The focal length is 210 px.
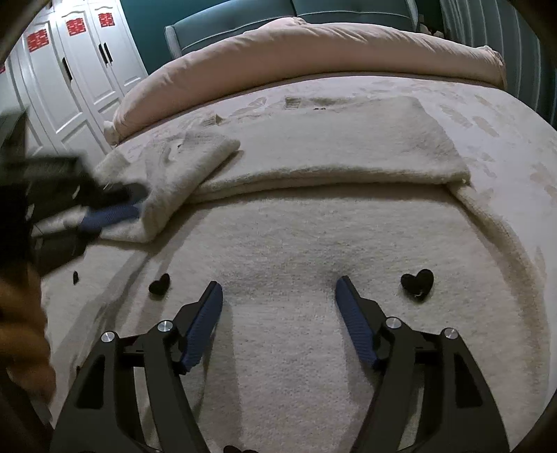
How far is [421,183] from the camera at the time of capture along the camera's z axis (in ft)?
0.456

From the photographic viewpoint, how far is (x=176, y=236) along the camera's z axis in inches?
6.95

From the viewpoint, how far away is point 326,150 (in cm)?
17.5

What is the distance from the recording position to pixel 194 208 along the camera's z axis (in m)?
0.196

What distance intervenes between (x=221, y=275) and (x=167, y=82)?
2.289 feet

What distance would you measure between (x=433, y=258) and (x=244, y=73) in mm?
620

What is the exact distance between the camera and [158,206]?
0.163 meters

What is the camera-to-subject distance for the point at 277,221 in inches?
6.26

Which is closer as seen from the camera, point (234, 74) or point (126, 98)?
point (234, 74)

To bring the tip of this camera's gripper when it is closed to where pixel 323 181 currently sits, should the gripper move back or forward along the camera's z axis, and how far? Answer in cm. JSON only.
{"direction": "forward", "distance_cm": 3.5}

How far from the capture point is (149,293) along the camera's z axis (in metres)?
0.142

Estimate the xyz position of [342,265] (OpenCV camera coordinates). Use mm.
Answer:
(38, 23, 124)

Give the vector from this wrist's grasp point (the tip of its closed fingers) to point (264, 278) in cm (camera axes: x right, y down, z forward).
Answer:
(-1.0, -0.5, 0.1)

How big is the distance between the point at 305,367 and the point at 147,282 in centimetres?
13.8

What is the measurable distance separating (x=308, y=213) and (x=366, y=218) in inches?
1.67

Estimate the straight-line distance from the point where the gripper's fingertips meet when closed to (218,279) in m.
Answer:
0.043

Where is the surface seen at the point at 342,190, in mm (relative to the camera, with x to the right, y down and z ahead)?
(50, -29, 164)

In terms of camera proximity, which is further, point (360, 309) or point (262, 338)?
point (262, 338)

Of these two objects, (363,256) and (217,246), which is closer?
(363,256)

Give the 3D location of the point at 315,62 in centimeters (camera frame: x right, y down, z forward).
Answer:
(9.7, -44.2, 44.5)

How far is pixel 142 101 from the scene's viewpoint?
53.7cm

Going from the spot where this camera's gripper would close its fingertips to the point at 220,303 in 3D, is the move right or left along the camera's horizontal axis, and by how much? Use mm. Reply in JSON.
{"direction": "left", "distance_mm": 34}

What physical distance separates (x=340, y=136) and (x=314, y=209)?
0.087 metres

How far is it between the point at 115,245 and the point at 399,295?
27.7cm

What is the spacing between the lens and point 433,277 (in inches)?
3.68

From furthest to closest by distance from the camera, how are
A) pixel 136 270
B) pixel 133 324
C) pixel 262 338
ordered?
pixel 136 270 → pixel 133 324 → pixel 262 338

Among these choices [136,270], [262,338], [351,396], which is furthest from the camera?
[136,270]
